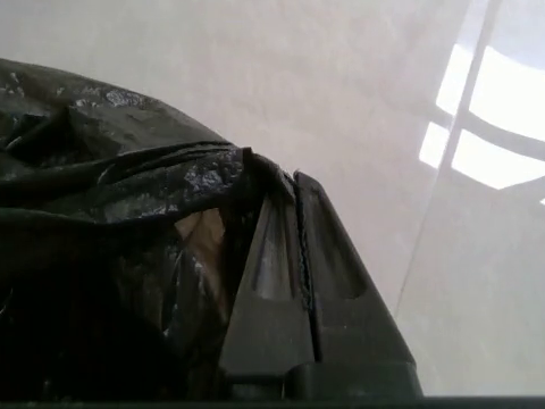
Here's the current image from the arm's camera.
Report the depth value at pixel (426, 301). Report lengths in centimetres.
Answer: 36.0 centimetres
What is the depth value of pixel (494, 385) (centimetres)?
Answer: 34.2 centimetres
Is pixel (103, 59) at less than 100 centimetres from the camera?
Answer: yes
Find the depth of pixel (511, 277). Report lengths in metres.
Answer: 0.363 metres
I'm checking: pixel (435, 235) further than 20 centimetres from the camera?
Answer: yes
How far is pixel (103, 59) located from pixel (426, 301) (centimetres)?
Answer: 42.8 centimetres
